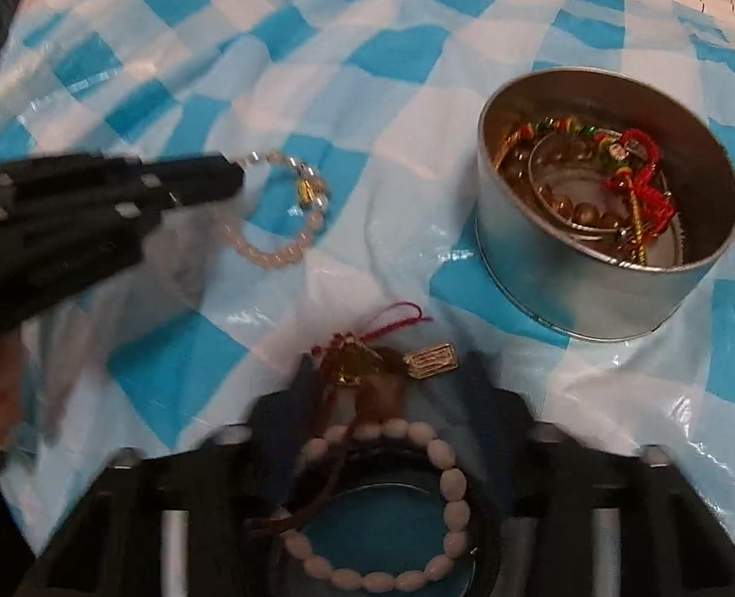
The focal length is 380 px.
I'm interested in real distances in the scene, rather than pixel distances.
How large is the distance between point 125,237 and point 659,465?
0.495 ft

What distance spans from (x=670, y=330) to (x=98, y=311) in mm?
263

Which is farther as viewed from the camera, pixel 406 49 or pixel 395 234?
pixel 406 49

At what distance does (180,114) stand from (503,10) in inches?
9.94

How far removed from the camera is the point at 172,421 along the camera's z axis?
0.420 ft

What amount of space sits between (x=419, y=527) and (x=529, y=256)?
91 mm

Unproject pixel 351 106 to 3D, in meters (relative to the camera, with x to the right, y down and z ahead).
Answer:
(-0.009, -0.102, 0.183)

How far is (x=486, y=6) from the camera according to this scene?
22.1 cm

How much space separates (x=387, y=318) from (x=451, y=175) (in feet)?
0.23

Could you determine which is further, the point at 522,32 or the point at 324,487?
the point at 522,32

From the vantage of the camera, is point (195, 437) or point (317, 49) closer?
point (195, 437)

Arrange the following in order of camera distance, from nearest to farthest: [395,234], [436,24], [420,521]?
[420,521] → [395,234] → [436,24]

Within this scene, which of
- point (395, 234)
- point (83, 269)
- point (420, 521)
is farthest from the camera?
point (395, 234)

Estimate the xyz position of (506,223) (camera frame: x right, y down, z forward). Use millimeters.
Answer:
(40, -21, 102)

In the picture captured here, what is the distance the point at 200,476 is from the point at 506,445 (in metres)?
0.07

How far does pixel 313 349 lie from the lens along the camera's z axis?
5.48 inches

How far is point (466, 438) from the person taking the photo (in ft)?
0.37

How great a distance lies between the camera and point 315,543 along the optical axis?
0.11m

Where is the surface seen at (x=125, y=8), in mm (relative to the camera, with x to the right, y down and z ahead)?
(-239, -266, 218)

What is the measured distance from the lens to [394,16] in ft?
0.70

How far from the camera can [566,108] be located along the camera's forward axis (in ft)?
0.41

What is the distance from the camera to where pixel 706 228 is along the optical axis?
0.305ft

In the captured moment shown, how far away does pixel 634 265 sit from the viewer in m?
0.07
